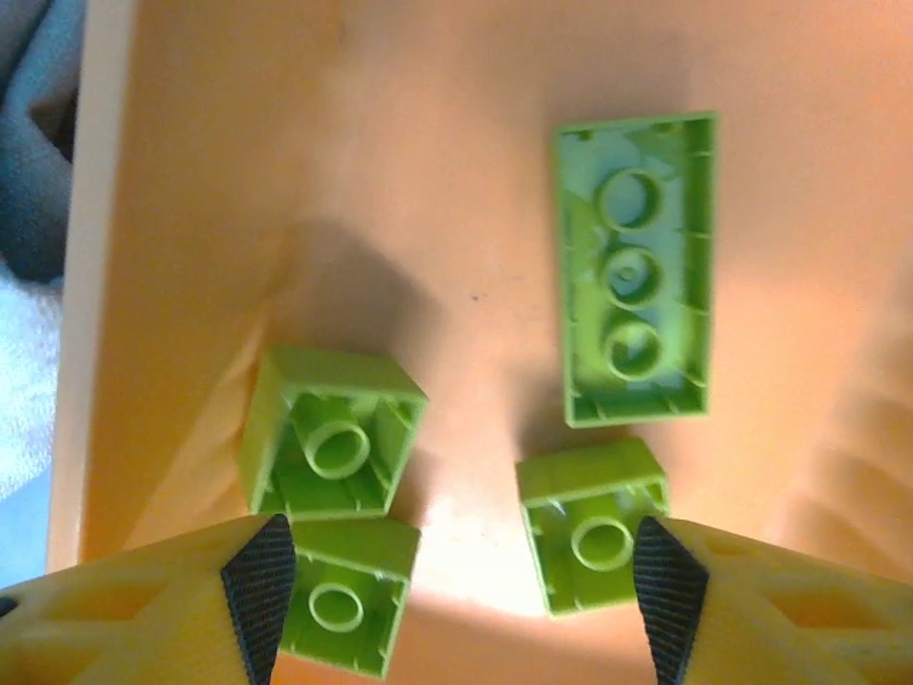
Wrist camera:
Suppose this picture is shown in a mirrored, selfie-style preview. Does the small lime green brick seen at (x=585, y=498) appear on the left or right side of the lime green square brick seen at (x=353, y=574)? Left.
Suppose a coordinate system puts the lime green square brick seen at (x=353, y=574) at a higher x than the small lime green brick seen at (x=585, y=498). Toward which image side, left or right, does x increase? Left.
